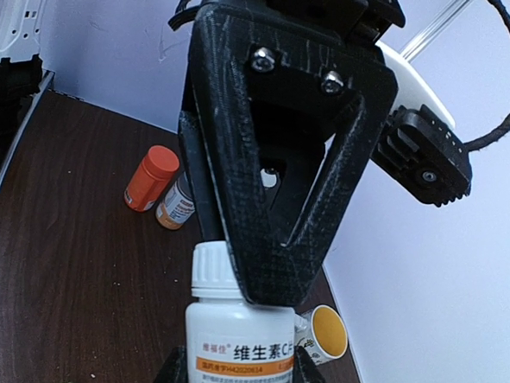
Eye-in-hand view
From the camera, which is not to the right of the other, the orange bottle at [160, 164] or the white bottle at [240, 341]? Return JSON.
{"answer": "the orange bottle"}

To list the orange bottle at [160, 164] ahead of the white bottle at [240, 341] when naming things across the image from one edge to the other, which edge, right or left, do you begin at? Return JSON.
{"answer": "left"}

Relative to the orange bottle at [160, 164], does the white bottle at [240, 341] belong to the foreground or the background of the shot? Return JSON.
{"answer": "the foreground"}

